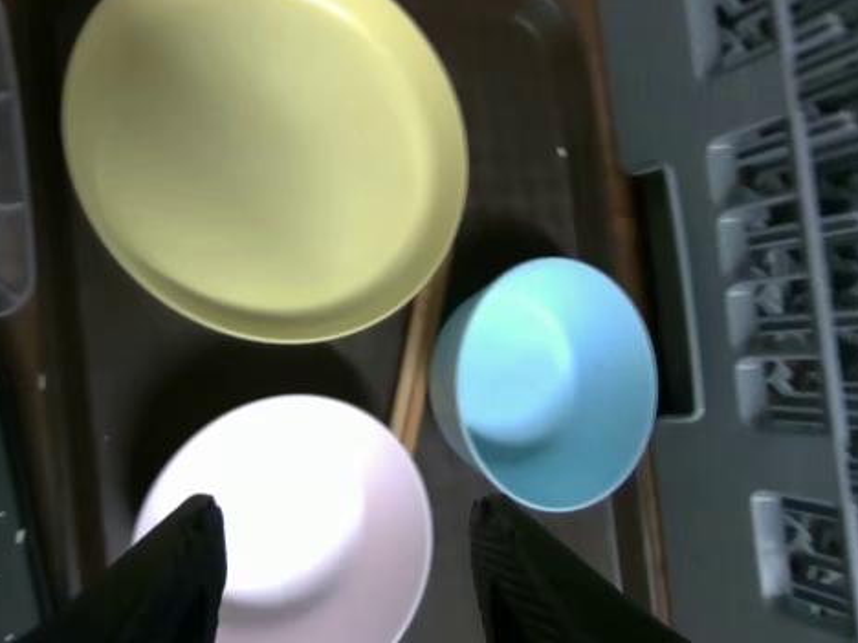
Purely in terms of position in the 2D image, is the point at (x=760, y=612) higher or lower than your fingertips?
Lower.

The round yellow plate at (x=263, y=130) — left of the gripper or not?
Yep.

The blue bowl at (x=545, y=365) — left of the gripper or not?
Nope.

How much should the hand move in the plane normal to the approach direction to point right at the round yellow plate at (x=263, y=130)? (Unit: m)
0.038 m to the left, 0.026 m up.

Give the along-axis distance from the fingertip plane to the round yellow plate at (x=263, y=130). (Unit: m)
Approximately 0.220 m.

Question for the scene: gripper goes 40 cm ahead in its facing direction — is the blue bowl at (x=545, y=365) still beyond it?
Nope.

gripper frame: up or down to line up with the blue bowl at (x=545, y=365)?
Down.

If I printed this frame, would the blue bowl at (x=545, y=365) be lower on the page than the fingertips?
Nope.

